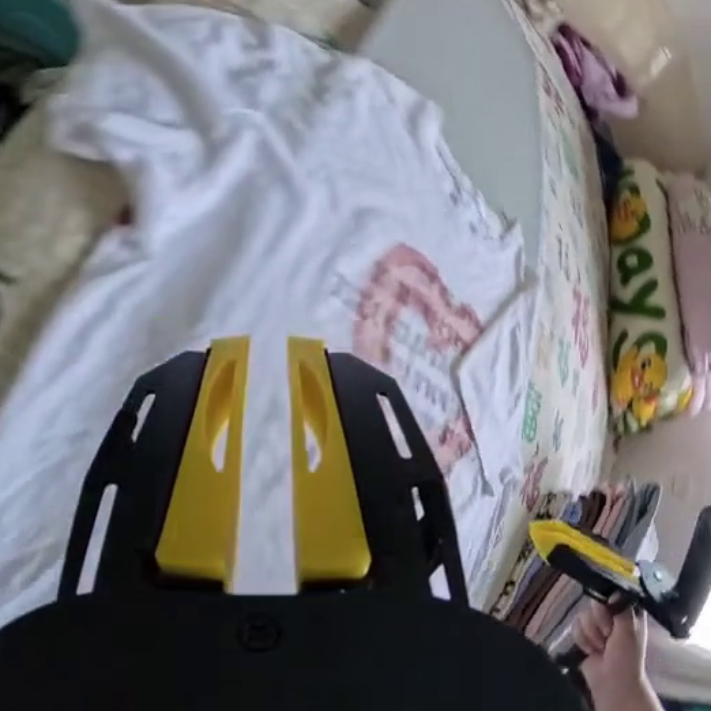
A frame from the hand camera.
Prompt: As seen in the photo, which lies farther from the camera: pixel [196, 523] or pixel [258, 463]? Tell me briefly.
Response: That's pixel [258, 463].

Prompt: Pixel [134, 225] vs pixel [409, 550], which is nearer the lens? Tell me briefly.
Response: Pixel [409, 550] sits closer.

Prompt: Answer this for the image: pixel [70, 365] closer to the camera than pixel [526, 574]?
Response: yes

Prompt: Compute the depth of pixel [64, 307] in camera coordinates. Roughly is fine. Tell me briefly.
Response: Around 18 cm.

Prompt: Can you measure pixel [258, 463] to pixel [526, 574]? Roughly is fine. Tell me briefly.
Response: Somewhere around 74 cm.

